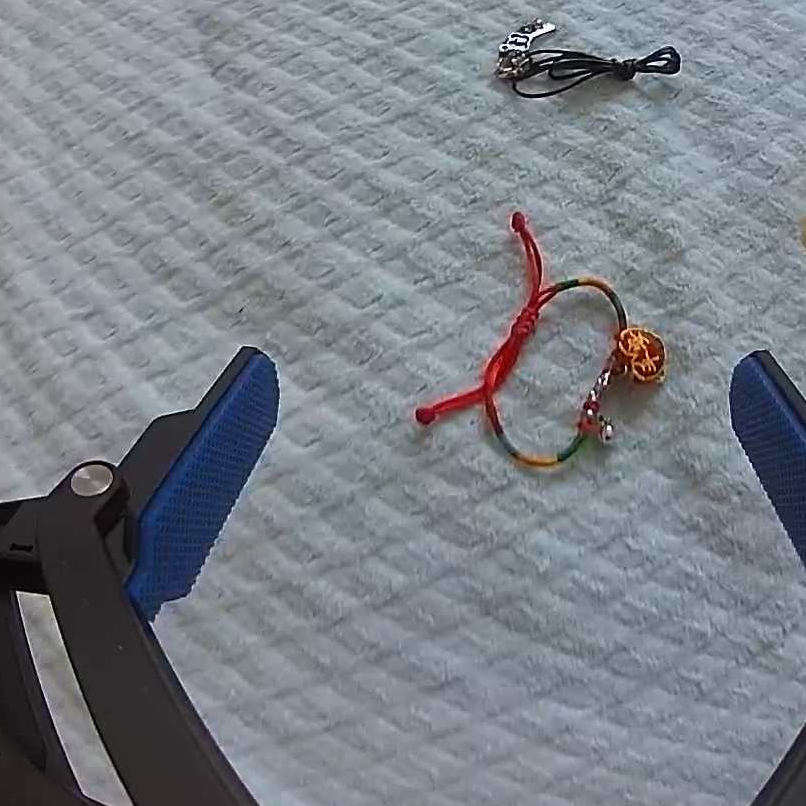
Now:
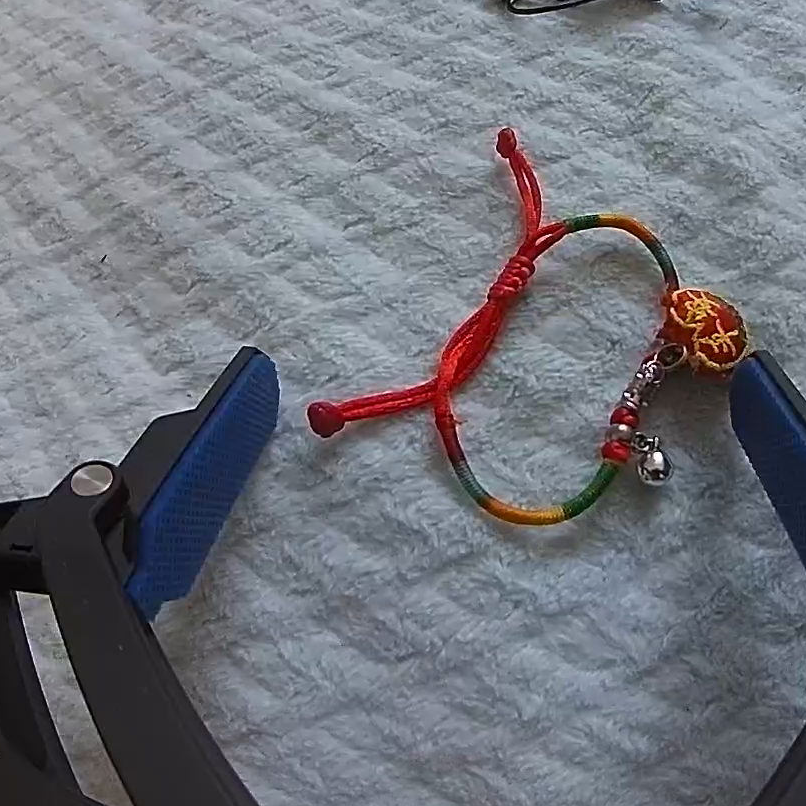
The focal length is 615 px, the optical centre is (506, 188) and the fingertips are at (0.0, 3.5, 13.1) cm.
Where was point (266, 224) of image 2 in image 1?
[362, 284]
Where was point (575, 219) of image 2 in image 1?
[564, 281]
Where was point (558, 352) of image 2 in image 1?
[552, 364]
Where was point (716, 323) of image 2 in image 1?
[645, 353]
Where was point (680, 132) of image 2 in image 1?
[635, 206]
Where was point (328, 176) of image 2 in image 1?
[397, 244]
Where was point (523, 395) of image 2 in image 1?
[533, 391]
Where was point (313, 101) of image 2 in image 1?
[376, 179]
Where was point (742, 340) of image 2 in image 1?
[661, 361]
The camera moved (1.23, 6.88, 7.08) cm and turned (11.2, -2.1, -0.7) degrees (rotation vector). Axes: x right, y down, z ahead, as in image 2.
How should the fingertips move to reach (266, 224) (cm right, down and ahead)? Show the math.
In image 1: (362, 284)
Lens distortion: small
With the camera's turn undone = (362, 284) rotated by (-11.2, 2.1, 0.7) degrees = (377, 410)
Shift in y = 410 - 224 = 186 px
Pixels from centre = 410 - 188 = 222 px
Depth = (focal length * move down - pixels from centre * move ahead) / shift = (615 * 6.88 - 222 * 7.08) / 186 = (4231.2 - 1571.76) / 186 = 2659.44 / 186 = 14.3 cm
Right of the camera ≈ -5.9 cm
Down from the camera ≈ 0.9 cm
From the fingertips = (right, down, depth) - fingertips = (-5.9, 0.9, 14.3) - (0.0, 3.5, 13.1) = (-5.9, -2.6, 1.2) cm
If I closed now, would that point be between the fingertips? no
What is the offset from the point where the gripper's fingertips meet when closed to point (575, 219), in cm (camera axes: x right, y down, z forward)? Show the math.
In image 1: (564, 281)
Lens distortion: small
With the camera's turn undone = (564, 281) rotated by (-11.2, 2.1, 0.7) degrees = (588, 411)
Shift in y = 411 - 219 = 192 px
Pixels from centre = 411 - 188 = 223 px
Depth = (focal length * move down - pixels from centre * move ahead) / shift = (615 * 6.88 - 223 * 7.08) / 192 = (4231.2 - 1578.84) / 192 = 2652.36 / 192 = 13.8 cm
Right of the camera = (x - centre x) * depth / focal length = (575 - 506) * 13.8 / 615 = 1.5 cm
Down from the camera = (y - centre y) * depth / focal length = (219 - 188) * 13.8 / 615 = 0.7 cm
From the fingertips = (right, down, depth) - fingertips = (1.5, 0.7, 13.8) - (0.0, 3.5, 13.1) = (1.5, -2.8, 0.7) cm
If I closed now, would that point be between the fingertips? no
